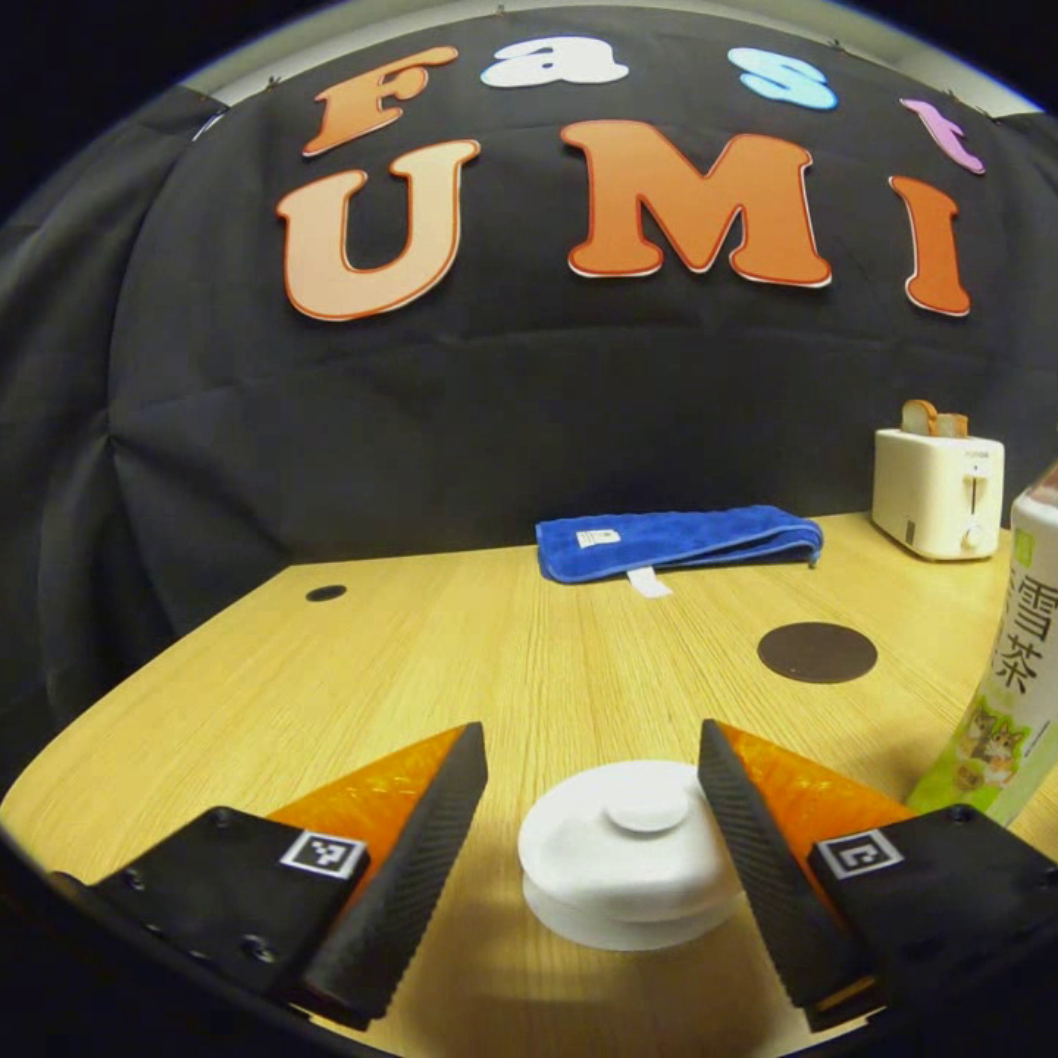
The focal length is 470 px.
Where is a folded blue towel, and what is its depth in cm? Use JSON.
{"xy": [675, 540], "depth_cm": 53.6}
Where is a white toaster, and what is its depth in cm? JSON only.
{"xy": [936, 491], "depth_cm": 39.9}
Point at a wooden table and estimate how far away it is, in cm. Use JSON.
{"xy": [379, 661], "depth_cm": 36.7}
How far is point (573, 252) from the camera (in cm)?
48.8
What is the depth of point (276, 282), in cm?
45.2
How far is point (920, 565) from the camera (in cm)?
43.6
